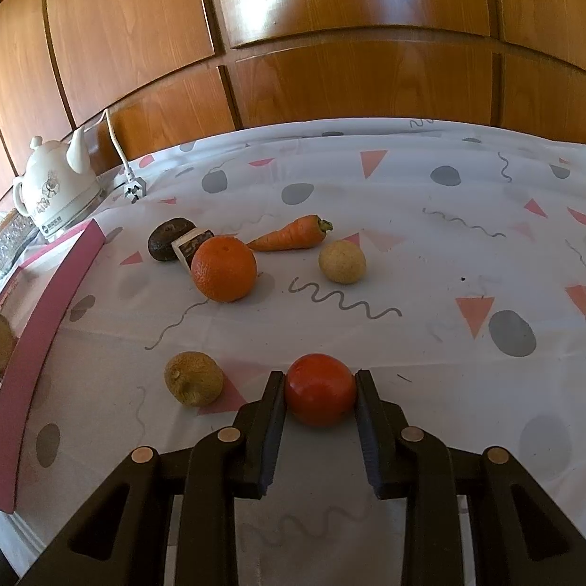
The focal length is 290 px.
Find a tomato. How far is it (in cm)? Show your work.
Position in the image: (321, 389)
Endpoints: (320, 353), (320, 427)
Span in pixels = 427 - 353 = 74 px
True span ~ 2.8 cm
Distance = focal length * true span / span in pixels = 290 * 2.8 / 74 = 11.0 cm
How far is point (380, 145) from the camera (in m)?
0.298
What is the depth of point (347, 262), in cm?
15.8
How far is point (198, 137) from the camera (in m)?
0.387
